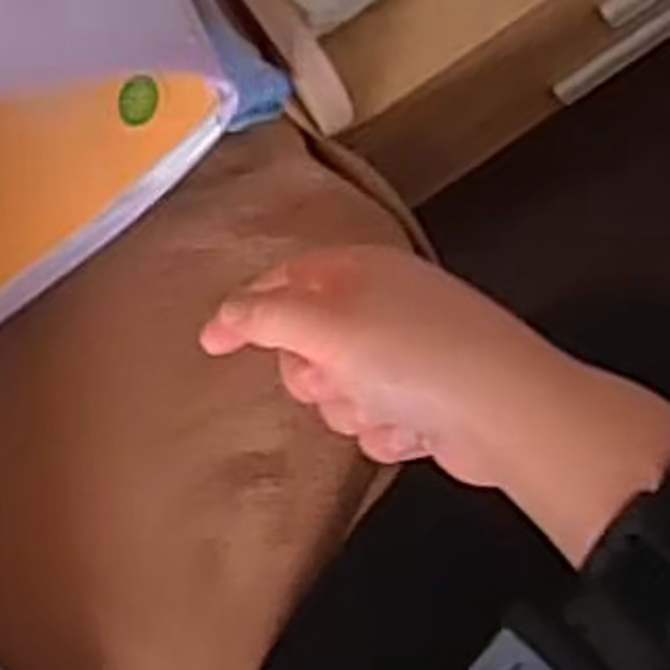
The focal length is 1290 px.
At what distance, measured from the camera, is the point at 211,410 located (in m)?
0.573

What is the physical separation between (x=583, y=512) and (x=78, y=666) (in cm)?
27.4

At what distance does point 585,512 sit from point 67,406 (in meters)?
0.269

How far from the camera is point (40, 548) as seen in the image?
56.2cm

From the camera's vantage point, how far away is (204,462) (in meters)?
0.567

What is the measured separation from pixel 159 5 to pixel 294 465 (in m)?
0.206

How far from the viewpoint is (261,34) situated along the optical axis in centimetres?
59.4

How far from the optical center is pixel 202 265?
0.577 meters

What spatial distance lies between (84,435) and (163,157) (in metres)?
0.137

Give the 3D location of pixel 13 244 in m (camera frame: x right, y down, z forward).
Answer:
(-0.133, -0.038, 0.521)

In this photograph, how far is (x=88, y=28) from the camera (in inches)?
19.78

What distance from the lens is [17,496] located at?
0.564 m

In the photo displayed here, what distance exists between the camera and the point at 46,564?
56.1 centimetres

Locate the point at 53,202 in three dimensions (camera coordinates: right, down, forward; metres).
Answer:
(-0.115, -0.054, 0.517)

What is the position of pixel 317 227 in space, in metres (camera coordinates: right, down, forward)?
(-0.009, -0.050, 0.611)

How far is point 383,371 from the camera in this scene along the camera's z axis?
0.397m

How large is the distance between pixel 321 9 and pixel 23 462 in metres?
0.259
